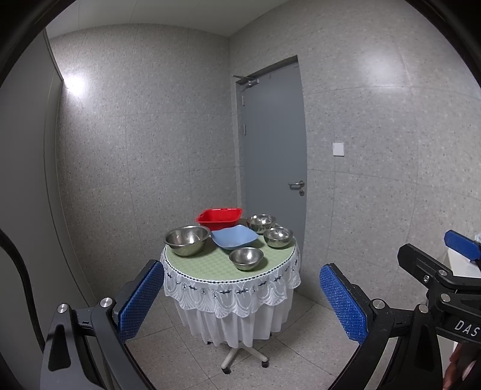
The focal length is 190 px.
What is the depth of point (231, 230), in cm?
88.2
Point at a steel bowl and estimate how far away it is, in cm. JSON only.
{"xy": [246, 257], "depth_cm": 67.3}
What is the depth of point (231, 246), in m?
0.712
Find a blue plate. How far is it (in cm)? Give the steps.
Pixel: (229, 238)
Edge pixels: (214, 242), (254, 232)
Apparent size = sqrt((254 - 214)^2 + (242 - 232)^2) = 41 px
Physical size ≈ 18.1 cm
Depth = focal length * physical size / apparent size = 190 * 18.1 / 41 = 83.9 cm
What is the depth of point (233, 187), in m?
2.179
